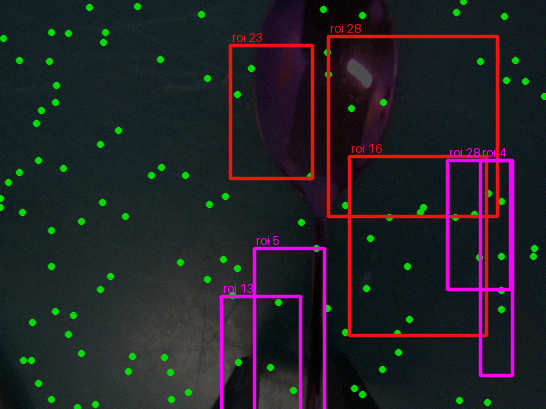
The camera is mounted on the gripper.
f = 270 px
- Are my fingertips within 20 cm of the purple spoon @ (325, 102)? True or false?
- true
